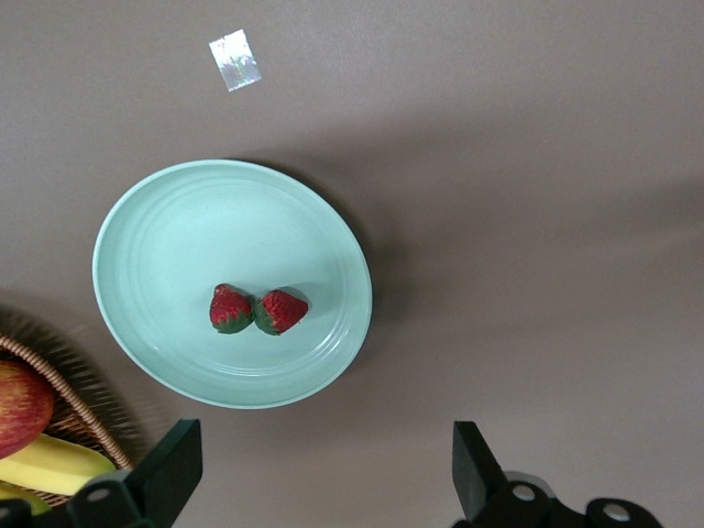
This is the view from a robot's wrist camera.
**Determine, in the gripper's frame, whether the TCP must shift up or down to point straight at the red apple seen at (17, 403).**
down

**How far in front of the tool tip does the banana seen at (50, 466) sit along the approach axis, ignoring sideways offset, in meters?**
0.170

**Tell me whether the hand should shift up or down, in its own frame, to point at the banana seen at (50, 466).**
down

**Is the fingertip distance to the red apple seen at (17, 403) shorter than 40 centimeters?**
yes

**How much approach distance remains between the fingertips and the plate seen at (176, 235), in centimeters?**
15.1

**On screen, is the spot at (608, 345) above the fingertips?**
yes

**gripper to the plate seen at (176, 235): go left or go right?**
left

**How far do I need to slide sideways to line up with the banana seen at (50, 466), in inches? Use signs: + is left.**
9.4

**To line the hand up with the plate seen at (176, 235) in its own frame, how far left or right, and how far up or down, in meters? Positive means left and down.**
0.120, -0.073

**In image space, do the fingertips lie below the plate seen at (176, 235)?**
yes

